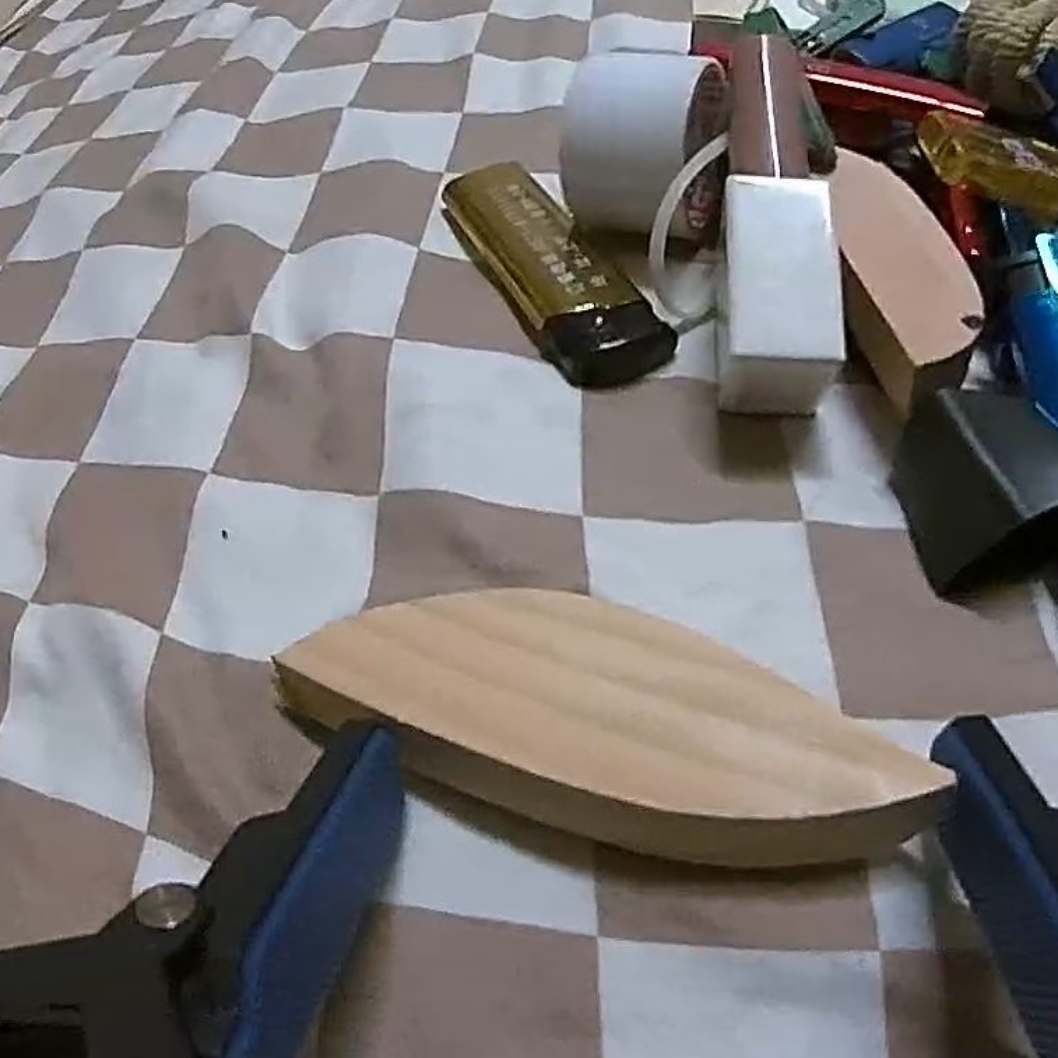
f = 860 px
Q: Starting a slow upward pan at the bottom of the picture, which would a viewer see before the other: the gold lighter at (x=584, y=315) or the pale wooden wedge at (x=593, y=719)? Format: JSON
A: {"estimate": "the pale wooden wedge"}
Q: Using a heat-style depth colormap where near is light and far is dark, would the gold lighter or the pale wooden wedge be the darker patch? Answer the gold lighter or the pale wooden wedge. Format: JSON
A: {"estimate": "the gold lighter"}
